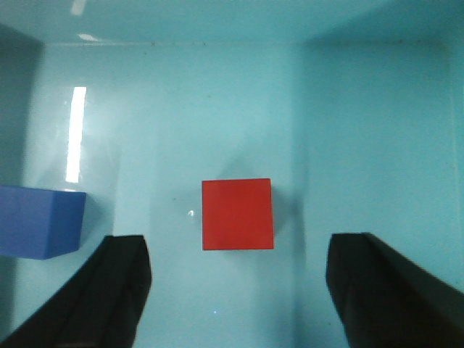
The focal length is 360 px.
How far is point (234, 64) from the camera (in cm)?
22.8
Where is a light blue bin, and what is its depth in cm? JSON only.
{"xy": [377, 109], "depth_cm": 22.0}
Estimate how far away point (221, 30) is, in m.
0.22
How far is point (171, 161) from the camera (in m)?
0.22
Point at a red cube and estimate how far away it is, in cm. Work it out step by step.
Location: (237, 214)
Opposite edges: (202, 214), (272, 214)
Size in pixels = 272 − 202 = 70 px
Physical size ≈ 3.5 cm
Depth = focal length × physical size ÷ size in pixels = 360 × 3.5 ÷ 70 = 18.0 cm
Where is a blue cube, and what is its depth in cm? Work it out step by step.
Location: (40, 221)
Opposite edges: (37, 258), (43, 189)
Size in pixels = √((43 − 37)² + (258 − 189)²) = 69 px
Physical size ≈ 3.5 cm
Depth = focal length × physical size ÷ size in pixels = 360 × 3.5 ÷ 69 = 18.3 cm
